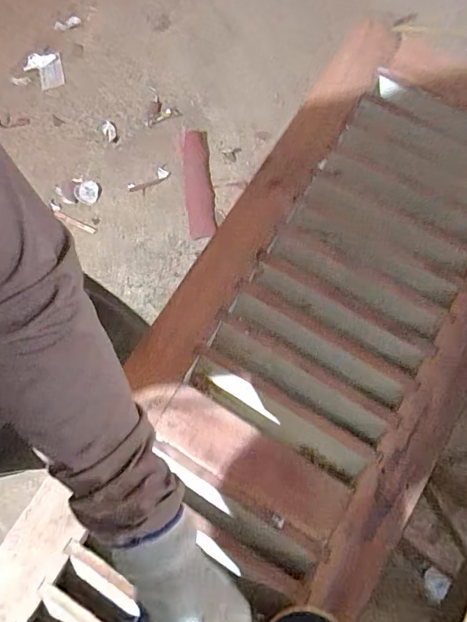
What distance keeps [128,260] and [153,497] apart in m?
1.160

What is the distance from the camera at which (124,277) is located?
133.5 centimetres

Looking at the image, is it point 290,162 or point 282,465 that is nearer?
point 282,465

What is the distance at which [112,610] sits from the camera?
0.398 meters

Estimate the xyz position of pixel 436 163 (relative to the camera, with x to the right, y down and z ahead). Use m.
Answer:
(0.248, -0.181, 0.508)

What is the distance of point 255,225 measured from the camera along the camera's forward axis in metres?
0.486

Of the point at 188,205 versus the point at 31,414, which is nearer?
the point at 31,414

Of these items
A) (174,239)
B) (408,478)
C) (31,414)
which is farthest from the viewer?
(174,239)

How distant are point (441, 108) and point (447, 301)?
26.3 cm

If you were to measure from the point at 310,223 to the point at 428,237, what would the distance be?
0.137 meters

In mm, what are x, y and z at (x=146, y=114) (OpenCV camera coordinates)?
(-317, -719, 1515)

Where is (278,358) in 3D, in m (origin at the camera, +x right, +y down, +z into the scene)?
(0.049, 0.053, 0.459)

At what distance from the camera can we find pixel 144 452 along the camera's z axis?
280 millimetres

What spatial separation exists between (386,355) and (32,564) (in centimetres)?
41.6

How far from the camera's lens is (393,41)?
547 millimetres

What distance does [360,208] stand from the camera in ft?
1.627

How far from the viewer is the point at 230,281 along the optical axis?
0.470 meters

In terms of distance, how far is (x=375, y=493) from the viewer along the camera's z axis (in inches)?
16.20

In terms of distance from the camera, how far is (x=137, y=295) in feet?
4.355

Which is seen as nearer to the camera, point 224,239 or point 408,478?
point 408,478

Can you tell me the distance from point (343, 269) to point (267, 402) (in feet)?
0.576

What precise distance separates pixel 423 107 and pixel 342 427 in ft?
1.368

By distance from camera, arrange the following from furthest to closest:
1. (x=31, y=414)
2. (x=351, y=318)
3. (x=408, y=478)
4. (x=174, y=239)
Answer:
(x=174, y=239)
(x=351, y=318)
(x=408, y=478)
(x=31, y=414)
